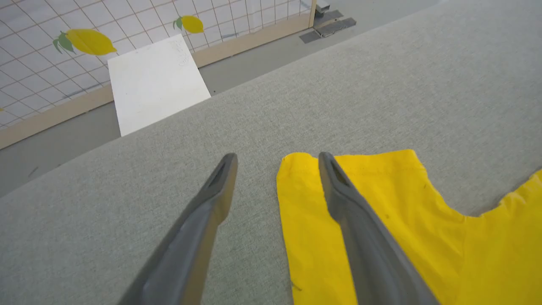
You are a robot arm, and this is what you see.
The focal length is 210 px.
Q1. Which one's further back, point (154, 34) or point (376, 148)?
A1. Point (154, 34) is the more distant one.

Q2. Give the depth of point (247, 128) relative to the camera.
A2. The camera is 7.9 inches from point (247, 128).

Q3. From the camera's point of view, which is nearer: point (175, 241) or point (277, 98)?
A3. Point (175, 241) is closest.

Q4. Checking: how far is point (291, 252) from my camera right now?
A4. Roughly 5.6 inches from the viewpoint.

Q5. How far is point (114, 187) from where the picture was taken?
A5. Close to 7.1 inches.

